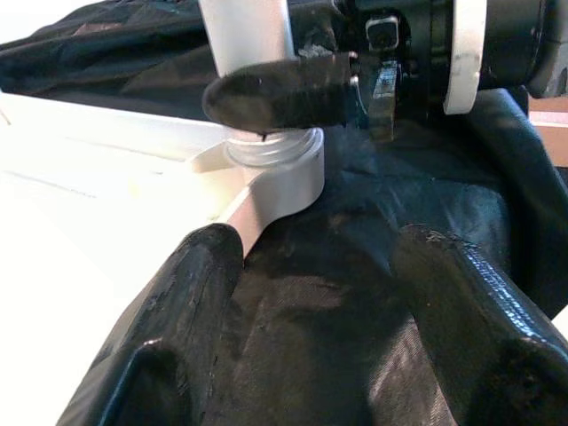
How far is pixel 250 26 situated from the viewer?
0.14 meters

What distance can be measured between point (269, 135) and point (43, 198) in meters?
0.16

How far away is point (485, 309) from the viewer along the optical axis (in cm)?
6.3

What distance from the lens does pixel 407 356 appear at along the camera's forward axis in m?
0.14

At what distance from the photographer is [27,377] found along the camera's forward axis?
0.15m

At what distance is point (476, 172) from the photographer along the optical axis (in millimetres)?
200

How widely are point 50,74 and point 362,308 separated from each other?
381 millimetres

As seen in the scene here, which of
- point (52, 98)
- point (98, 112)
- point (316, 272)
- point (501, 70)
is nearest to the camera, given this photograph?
point (501, 70)

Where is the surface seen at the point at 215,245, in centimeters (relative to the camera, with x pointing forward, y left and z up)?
(8.4, 1.7, -0.8)

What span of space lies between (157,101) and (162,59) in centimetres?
7.3

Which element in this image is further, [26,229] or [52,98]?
[52,98]

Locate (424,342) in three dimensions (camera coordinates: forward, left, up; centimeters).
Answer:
(8.4, -3.2, -3.0)

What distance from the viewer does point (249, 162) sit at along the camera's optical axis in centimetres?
17.1

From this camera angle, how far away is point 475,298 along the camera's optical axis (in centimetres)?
6.5

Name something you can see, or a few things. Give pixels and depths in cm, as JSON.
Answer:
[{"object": "black sheet", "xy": [337, 293], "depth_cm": 16.3}]

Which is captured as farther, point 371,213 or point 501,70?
point 371,213

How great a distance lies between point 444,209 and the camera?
0.606 feet

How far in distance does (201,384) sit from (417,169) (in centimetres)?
17.6
